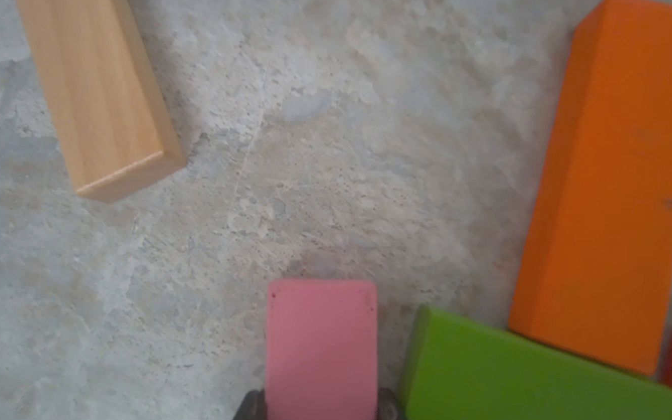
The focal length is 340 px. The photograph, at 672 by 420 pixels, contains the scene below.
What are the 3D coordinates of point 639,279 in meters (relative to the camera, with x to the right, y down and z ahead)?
(0.076, 0.016, 0.090)

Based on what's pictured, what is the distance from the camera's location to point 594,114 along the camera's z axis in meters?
0.09

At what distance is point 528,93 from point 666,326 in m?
0.07

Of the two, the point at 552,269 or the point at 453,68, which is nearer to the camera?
the point at 552,269

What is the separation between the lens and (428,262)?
105 mm

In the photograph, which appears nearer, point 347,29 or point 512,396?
point 512,396

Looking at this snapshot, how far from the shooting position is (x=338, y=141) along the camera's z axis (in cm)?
10.9

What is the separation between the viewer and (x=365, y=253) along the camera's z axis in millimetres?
105

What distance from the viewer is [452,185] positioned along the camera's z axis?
0.351 ft

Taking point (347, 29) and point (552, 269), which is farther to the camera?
point (347, 29)

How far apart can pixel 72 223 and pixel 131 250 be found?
0.91 inches

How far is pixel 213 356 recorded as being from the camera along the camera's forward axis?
0.10m

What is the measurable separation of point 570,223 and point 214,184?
10.3 cm

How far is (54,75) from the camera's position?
0.328 ft

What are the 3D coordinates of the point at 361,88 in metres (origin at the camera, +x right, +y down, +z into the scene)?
(0.008, -0.037, 0.111)

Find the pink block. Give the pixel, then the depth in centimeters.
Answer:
[321, 362], 8.5 centimeters

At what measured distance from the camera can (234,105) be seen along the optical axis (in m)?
0.11

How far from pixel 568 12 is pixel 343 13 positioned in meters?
0.07
